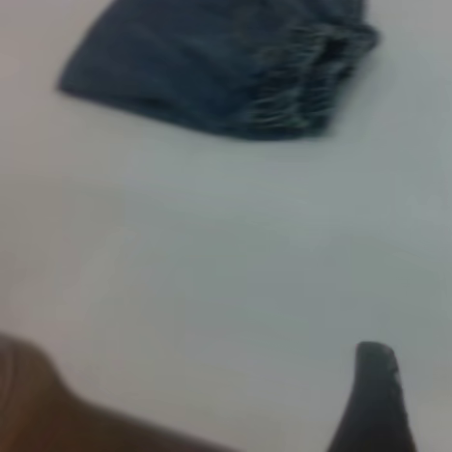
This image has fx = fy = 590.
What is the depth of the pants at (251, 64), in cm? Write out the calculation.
Real size ≈ 27.8 cm
Edges: (67, 64), (360, 64)
Size in the image = 360 − 67 = 293 px
Distance = focal length × real size ÷ size in the image = 590 × 27.8 ÷ 293 = 56.0 cm
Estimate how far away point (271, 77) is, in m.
0.520
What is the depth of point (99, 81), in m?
0.552
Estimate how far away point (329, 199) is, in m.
0.499
